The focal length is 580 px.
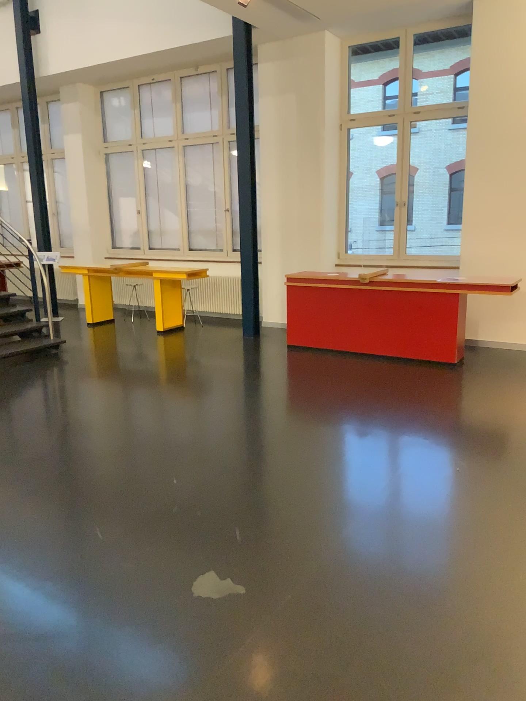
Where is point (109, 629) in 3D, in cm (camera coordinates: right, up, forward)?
(-59, -111, 225)

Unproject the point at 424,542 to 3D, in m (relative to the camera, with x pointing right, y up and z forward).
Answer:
(0.78, -0.96, 2.81)

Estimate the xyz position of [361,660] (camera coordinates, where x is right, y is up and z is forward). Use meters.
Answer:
(0.36, -1.13, 2.08)

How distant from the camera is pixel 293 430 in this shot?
14.3 ft

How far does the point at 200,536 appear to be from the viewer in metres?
2.92

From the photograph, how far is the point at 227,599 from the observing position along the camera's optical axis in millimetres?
2432

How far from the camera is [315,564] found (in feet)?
8.75

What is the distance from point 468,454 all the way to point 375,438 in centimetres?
64

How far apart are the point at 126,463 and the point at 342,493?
143 centimetres

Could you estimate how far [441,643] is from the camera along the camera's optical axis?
216 cm

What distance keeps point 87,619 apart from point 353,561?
1173 millimetres

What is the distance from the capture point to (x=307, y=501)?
10.7 feet

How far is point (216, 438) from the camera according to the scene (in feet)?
13.9

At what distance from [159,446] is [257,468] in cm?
79

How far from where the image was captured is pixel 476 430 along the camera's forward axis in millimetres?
4203

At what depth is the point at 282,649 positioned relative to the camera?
214 cm

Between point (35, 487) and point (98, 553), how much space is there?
3.01 ft
